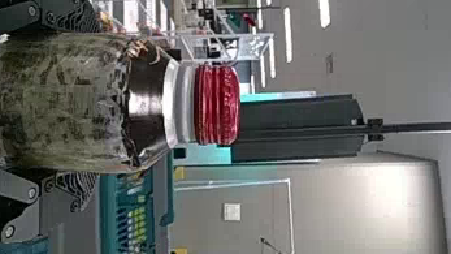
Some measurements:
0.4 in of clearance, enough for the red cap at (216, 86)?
no

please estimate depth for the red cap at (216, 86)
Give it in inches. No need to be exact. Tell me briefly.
Depth: 5 in.

